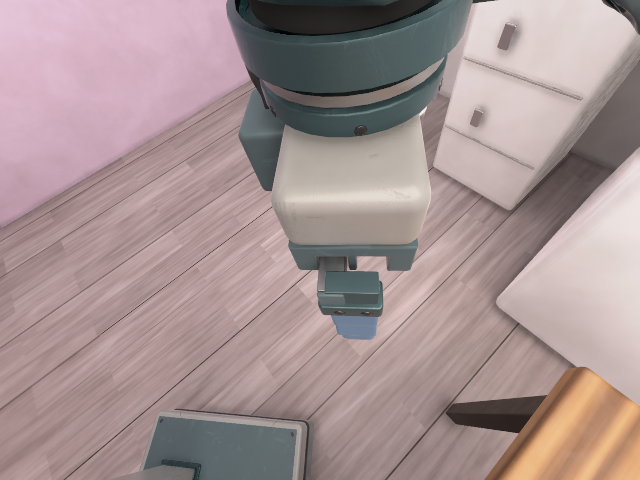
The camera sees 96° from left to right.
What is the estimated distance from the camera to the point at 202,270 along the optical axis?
1.550m

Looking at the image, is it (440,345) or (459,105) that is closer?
(440,345)

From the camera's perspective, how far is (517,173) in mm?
1293

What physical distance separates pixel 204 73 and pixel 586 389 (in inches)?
102.93

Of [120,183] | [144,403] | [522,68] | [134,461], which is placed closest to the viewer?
[522,68]

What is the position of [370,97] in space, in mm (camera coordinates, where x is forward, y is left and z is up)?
(79, -14, 39)

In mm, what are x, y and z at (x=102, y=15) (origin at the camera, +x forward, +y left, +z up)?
(1641, 1236, 1276)

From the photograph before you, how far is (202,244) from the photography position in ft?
5.375

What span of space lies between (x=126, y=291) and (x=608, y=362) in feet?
6.808

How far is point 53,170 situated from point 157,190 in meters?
0.720

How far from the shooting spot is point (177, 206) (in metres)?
1.816

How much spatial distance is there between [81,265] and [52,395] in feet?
2.261

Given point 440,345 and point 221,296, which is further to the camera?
point 221,296

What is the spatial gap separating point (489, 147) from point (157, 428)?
170.8 centimetres

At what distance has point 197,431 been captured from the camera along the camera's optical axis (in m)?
0.935

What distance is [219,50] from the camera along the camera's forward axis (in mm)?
2148

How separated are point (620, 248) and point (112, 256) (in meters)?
2.169

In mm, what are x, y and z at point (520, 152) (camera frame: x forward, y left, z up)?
(1221, -847, 370)

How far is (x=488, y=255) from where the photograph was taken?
1.371m

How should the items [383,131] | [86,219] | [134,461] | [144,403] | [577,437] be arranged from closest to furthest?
[383,131]
[577,437]
[134,461]
[144,403]
[86,219]

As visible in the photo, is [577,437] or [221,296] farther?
[221,296]

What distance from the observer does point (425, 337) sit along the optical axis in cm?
122.6

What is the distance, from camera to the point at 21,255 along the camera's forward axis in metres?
1.790
